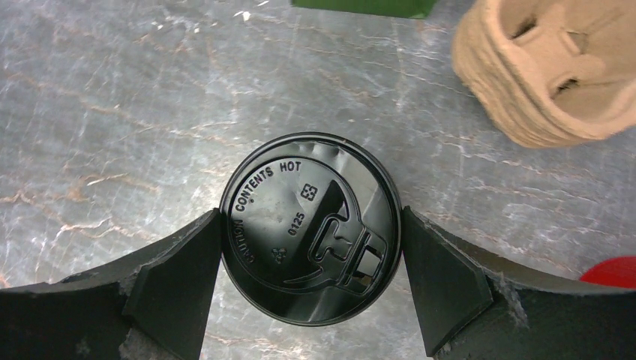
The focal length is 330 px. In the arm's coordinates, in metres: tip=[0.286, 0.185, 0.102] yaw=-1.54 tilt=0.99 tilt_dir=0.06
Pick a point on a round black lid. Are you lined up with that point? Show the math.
Round black lid: at (312, 247)
Spot straight below the gripper: (312, 217)
Gap right in the picture ≈ 0.001 m
Gap up in the picture ≈ -0.013 m
Picture right, in the arm's axes = (cos(yaw), sin(yaw)) = (cos(-1.54), sin(-1.54)) = (0.031, -1.000)
Picture up, in the arm's axes = (-sin(yaw), cos(yaw)) = (1.000, 0.031)
Move = gap right × picture right + gap up × picture up = 0.001 × (0.031, -1.000) + (-0.013) × (1.000, 0.031) = (-0.013, -0.001) m
Goal = tip + move = (0.286, 0.185) + (-0.013, -0.001) = (0.273, 0.184) m
Distance to move = √((-0.013)² + (-0.001)²) = 0.013 m
Lined up (within 0.02 m)? 0.013 < 0.02, so yes
